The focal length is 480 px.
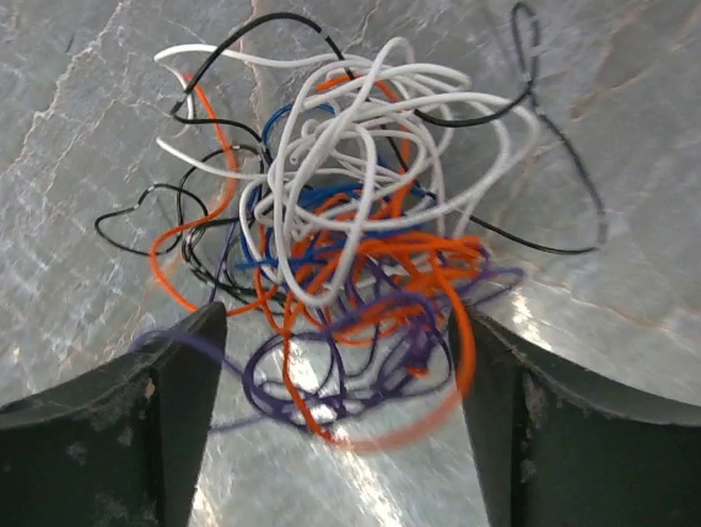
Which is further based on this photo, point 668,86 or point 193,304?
point 193,304

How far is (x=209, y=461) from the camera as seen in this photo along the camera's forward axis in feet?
0.677

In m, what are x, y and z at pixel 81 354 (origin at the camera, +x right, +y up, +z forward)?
(-0.119, -0.040, 0.210)

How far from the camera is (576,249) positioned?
169mm

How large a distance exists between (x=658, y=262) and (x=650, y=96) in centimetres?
5.6

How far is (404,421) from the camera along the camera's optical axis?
0.619 ft

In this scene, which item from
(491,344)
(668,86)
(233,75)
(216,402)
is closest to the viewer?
(491,344)

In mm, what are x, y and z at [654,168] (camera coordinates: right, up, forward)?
(103, 32, 161)

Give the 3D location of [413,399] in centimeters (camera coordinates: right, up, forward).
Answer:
(2.4, -5.3, 18.7)

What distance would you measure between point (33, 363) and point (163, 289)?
0.252 ft

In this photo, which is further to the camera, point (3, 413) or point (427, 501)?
point (427, 501)

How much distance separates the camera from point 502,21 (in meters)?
0.163

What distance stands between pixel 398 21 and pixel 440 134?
42 mm

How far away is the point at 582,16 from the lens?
0.159 m

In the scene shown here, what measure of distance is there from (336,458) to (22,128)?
0.192 m

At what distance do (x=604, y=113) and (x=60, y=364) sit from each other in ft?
0.793

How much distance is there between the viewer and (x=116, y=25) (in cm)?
18.6

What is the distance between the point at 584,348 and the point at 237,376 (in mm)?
135

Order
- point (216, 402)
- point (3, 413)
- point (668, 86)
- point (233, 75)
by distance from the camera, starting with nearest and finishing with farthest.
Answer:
point (3, 413) → point (668, 86) → point (233, 75) → point (216, 402)

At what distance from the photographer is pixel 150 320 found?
0.660 ft

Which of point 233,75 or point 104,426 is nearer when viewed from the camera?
point 104,426

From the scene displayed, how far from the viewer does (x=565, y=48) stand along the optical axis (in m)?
0.161

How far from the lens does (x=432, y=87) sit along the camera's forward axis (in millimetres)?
163
